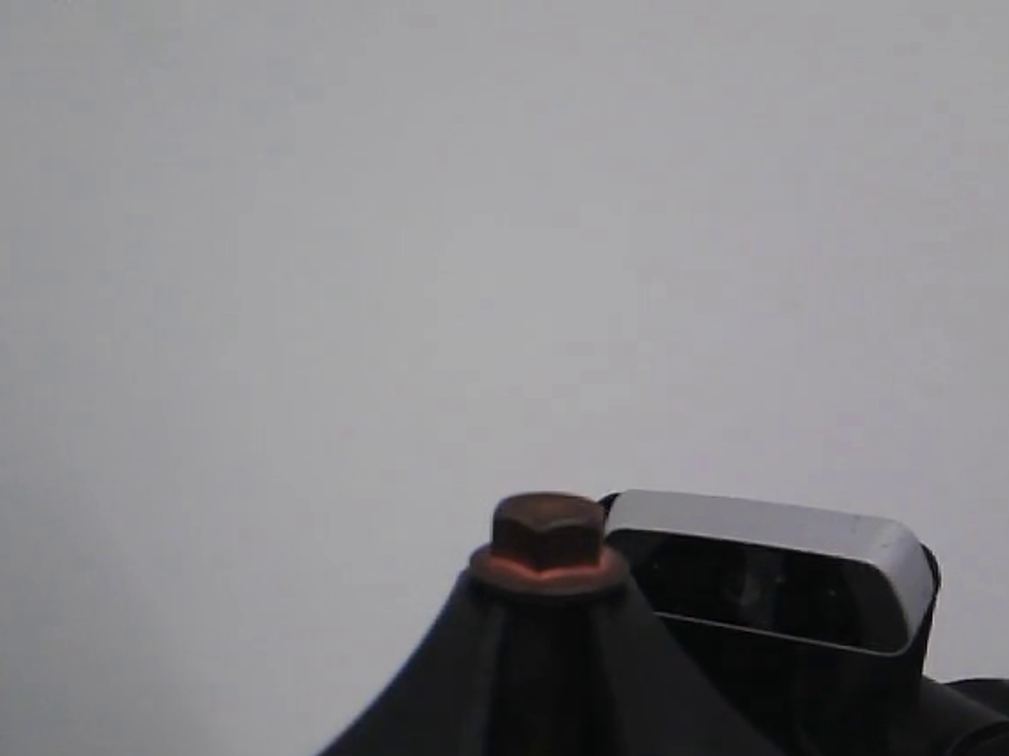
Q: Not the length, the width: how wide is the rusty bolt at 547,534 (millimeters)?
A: 14
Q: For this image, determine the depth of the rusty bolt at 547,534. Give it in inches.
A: 4.2
